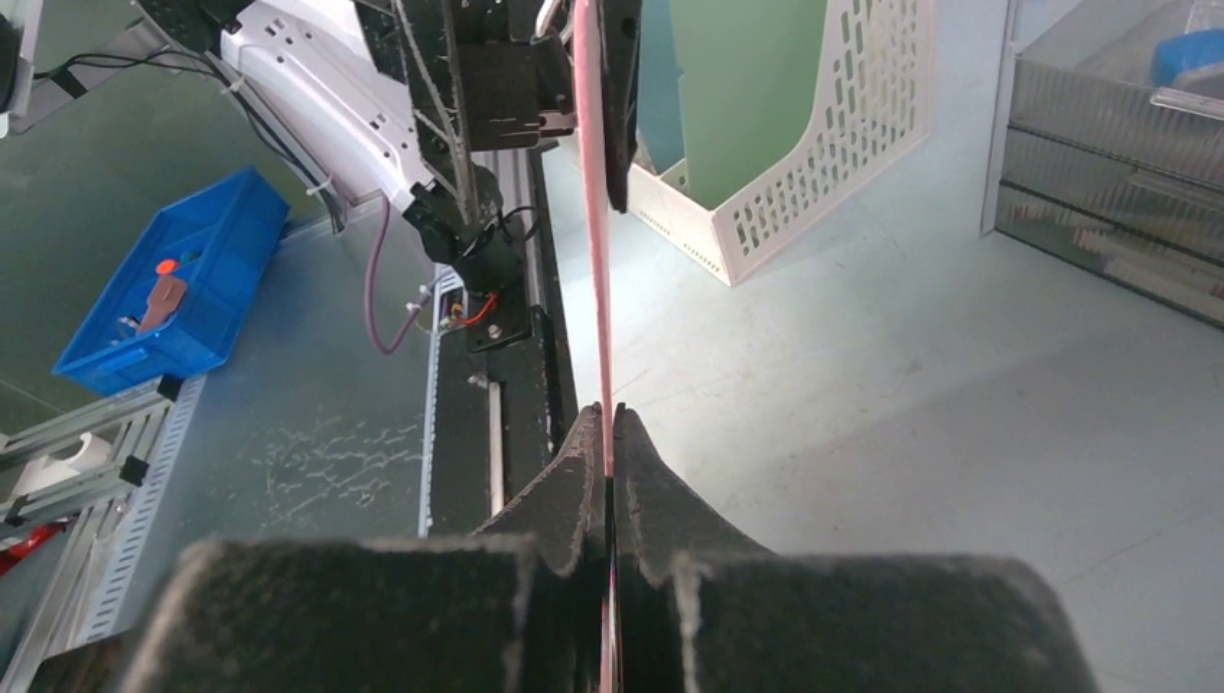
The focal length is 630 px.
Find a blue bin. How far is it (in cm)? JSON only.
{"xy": [113, 361], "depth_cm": 75.4}
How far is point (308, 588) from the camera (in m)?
0.03
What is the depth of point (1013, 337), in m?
0.45
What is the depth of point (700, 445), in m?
0.49
